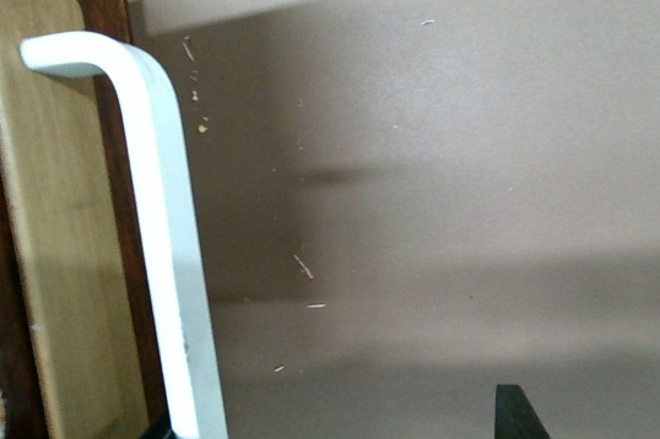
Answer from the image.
Lining my fingers up with the white U-shaped handle takes a sideways move of 0.068 metres to the left.
The up/down offset of the white U-shaped handle from the tool axis, in the gripper frame, is 0.106 metres up.
